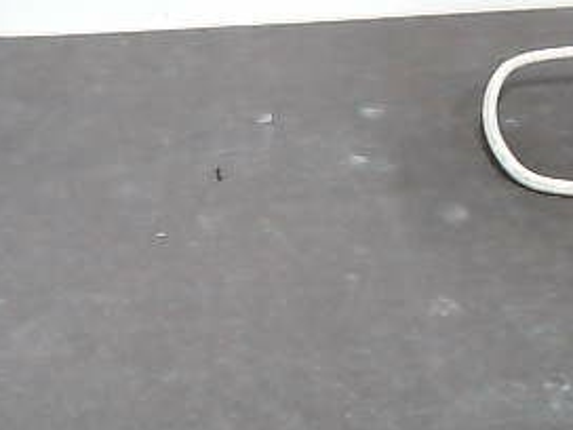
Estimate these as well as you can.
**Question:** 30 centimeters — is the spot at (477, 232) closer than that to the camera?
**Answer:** Nope.

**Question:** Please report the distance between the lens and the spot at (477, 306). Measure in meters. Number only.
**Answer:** 0.400

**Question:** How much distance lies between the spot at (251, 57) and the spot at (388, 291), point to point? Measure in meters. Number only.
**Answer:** 0.334

